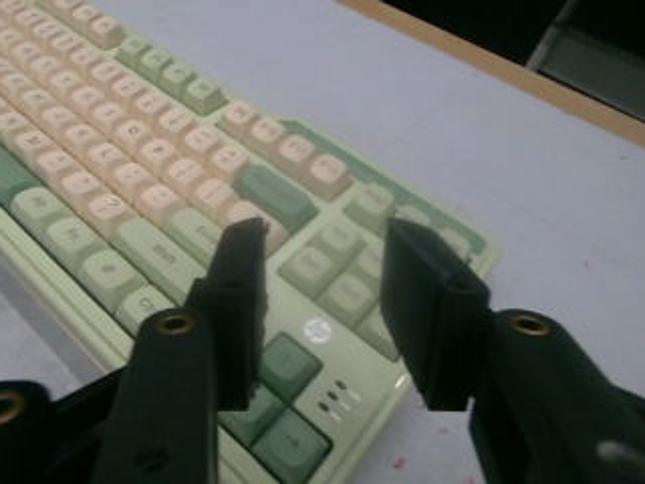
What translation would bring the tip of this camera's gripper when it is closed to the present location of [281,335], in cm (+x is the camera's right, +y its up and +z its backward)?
(-1.5, -2.5, -4.5)

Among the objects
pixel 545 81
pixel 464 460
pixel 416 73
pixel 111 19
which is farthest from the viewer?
pixel 545 81

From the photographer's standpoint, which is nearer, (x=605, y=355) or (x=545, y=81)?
(x=605, y=355)

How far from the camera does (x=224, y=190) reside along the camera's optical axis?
19.1cm

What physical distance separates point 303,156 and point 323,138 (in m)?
0.031

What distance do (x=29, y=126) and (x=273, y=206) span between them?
125mm

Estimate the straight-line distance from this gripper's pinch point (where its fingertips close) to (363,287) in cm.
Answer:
6.2

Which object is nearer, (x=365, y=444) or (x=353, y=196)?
(x=365, y=444)

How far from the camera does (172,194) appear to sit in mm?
185

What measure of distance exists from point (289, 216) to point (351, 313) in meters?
0.050

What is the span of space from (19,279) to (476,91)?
346mm

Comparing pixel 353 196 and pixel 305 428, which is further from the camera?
pixel 353 196

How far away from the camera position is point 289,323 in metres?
0.163

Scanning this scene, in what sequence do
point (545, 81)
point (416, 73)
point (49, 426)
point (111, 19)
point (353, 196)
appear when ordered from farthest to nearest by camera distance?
point (545, 81) → point (416, 73) → point (111, 19) → point (353, 196) → point (49, 426)

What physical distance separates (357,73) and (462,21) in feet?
4.963

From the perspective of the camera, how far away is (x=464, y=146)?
311 mm

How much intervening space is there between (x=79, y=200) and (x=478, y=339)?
0.165m

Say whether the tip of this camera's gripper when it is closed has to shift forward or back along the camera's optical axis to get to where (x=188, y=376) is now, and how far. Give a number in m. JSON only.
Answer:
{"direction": "back", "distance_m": 0.052}

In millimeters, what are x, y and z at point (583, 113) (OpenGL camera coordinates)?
(223, 110, -392)

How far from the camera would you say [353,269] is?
178 mm

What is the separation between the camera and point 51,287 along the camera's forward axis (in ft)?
0.514

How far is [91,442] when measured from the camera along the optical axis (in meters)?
0.062

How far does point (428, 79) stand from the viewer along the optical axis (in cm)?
36.3

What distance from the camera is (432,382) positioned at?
0.083 metres

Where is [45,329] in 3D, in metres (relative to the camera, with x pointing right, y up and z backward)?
(-0.111, -0.035, -0.166)

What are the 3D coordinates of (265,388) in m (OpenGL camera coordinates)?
(-0.019, -0.048, -0.142)

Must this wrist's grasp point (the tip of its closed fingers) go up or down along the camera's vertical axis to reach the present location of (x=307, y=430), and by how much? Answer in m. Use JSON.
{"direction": "down", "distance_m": 0.050}
